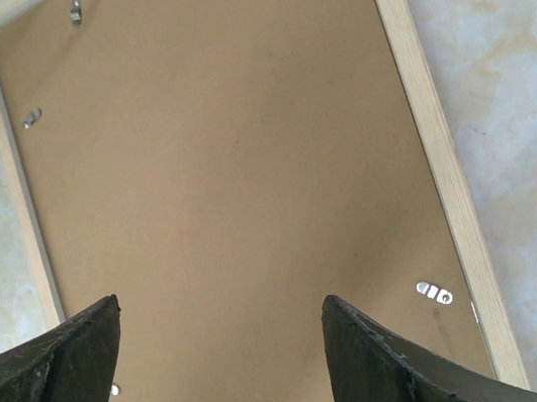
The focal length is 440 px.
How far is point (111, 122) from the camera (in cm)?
35.1
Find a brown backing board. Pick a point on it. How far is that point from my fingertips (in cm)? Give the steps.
Where the fingertips would meet: at (221, 305), depth ≈ 14.9 cm
Brown backing board: at (225, 161), depth ≈ 32.6 cm
Ahead = object depth - fingertip depth = 32.6 - 14.9 = 17.7 cm
Right of the fingertips ≈ -0.2 cm
Down from the fingertips ≈ -8.3 cm
Distance = √(ahead² + right² + down²) = √(17.7² + (-0.2)² + (-8.3)²) = 19.6 cm
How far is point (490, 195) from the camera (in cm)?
28.0
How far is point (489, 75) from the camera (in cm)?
27.6
